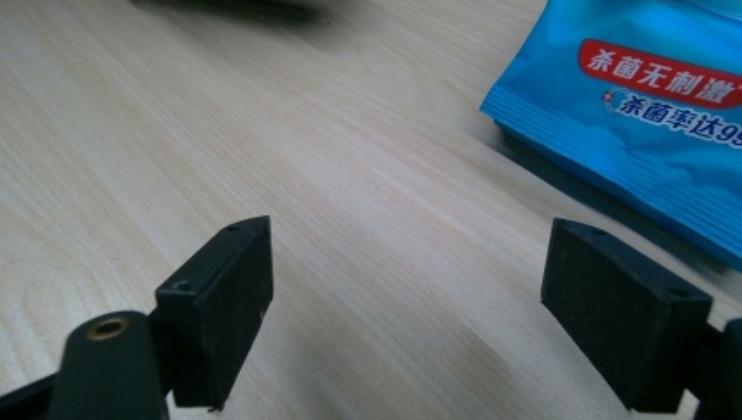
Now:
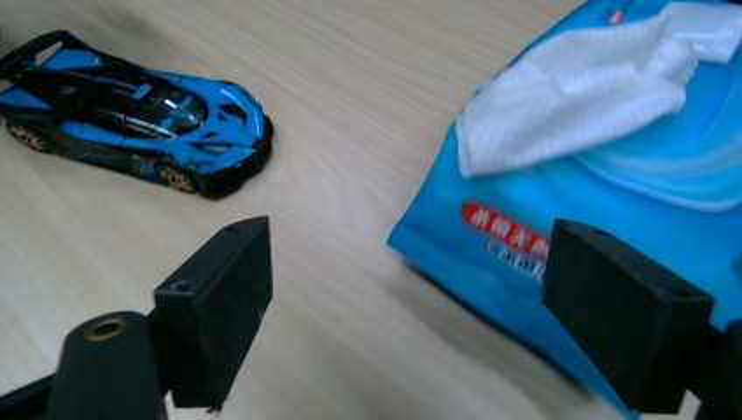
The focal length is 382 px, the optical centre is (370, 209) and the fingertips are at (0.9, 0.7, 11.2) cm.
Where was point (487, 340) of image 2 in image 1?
[579, 210]
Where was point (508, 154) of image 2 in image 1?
out of view
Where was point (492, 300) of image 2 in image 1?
[606, 161]
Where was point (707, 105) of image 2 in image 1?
out of view
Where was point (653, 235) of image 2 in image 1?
out of view
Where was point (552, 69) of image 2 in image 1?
out of view
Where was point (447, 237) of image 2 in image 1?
[555, 92]
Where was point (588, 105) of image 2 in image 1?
out of view
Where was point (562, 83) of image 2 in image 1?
out of view
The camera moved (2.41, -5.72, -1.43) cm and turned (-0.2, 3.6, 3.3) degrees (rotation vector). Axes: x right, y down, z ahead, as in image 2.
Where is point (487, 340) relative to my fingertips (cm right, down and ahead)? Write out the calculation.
In image 1: (579, 210)
Lens distortion: small
With the camera's turn undone = (579, 210) rotated by (0.2, -3.6, -3.3) degrees = (549, 198)
Disparity in y = 198 - 340 = -142 px
Pixels from centre = 198 - 209 = -11 px
Depth = (focal length × move down - pixels from centre × move ahead) / disparity = (382 × (-5.72) - (-11) × (-1.43)) / (-142) = (-2185.04 - 15.73) / (-142) = -2200.77 / (-142) = 15.5 cm
Right of the camera = (x - centre x) × depth / focal length = (487 - 370) × 15.5 / 382 = 4.7 cm
Down from the camera = (y - centre y) × depth / focal length = (340 - 209) × 15.5 / 382 = 5.3 cm
From the fingertips = (right, down, depth) - fingertips = (4.7, 5.3, 15.5) - (0.9, 0.7, 11.2) = (3.8, 4.6, 4.3) cm
Would closing now pinch that exact spot? no
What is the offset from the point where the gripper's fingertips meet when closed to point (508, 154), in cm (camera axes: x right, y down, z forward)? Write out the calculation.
In image 1: out of view, so can't triangulate
Depth ≈ 13.3 cm
Right of the camera = (x - centre x) × depth / focal length = (508 - 370) × 13.3 / 382 = 4.8 cm
Down from the camera = (y - centre y) × depth / focal length = (154 - 209) × 13.3 / 382 = -1.9 cm
From the fingertips = (right, down, depth) - fingertips = (4.8, -1.9, 13.3) - (0.9, 0.7, 11.2) = (3.9, -2.6, 2.1) cm
Would closing now pinch that exact spot? no
